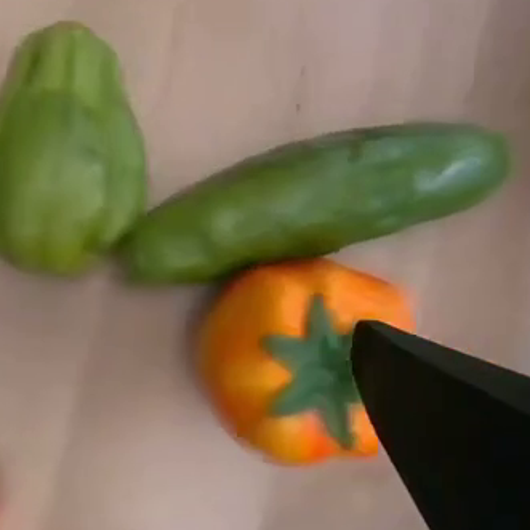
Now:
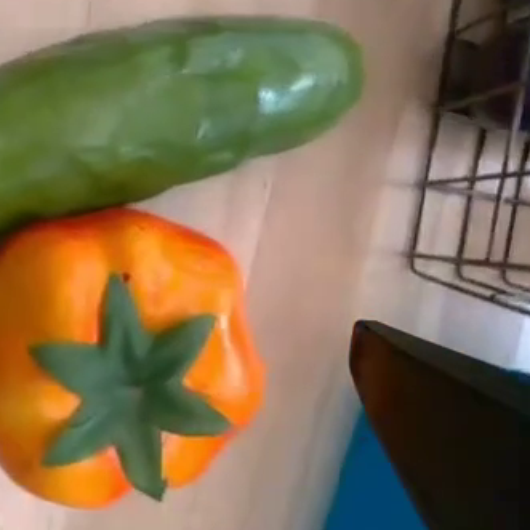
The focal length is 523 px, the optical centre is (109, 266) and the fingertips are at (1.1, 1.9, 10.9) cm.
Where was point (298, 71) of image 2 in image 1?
[447, 160]
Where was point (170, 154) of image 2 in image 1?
[347, 220]
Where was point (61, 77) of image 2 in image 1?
[270, 172]
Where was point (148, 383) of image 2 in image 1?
[338, 367]
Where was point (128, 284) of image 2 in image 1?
[323, 302]
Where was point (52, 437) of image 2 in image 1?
[273, 399]
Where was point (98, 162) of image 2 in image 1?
[295, 225]
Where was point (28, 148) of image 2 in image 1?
[249, 216]
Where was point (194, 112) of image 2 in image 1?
[365, 191]
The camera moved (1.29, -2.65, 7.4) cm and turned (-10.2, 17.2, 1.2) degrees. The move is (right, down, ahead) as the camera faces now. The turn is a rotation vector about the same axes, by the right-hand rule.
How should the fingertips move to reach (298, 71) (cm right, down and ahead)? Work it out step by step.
In image 1: (447, 160)
Lens distortion: small, but there's too little parallax to triangulate reliably
Depth ~ 15.1 cm
Right of the camera = (x - centre x) * depth / focal length = (298 - 109) * 15.1 / 523 = 5.5 cm
Down from the camera = (y - centre y) * depth / focal length = (71 - 266) * 15.1 / 523 = -5.6 cm
Offset = (right, down, depth) - fingertips = (5.5, -5.6, 15.1) - (1.1, 1.9, 10.9) = (4.4, -7.5, 4.2) cm
Would closing now pinch that exact spot? no
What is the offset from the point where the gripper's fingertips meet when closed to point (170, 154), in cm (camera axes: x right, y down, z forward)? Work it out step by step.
In image 1: (347, 220)
Lens distortion: small
With the camera's turn undone = (347, 220) rotated by (10.2, -17.2, -1.2) degrees = (178, 128)
Shift in y = 128 - 154 = -26 px
Pixels from centre = 128 - 266 = -138 px
Depth = (focal length * move down - pixels from centre * move ahead) / shift = (523 * (-2.65) - (-138) * 7.4) / (-26) = (-1385.95 - (-1021.2)) / (-26) = -364.75 / (-26) = 14.0 cm
Right of the camera = (x - centre x) * depth / focal length = (170 - 109) * 14.0 / 523 = 1.6 cm
Down from the camera = (y - centre y) * depth / focal length = (154 - 266) * 14.0 / 523 = -3.0 cm
Offset = (right, down, depth) - fingertips = (1.6, -3.0, 14.0) - (1.1, 1.9, 10.9) = (0.5, -4.9, 3.1) cm
Would closing now pinch that exact spot? no
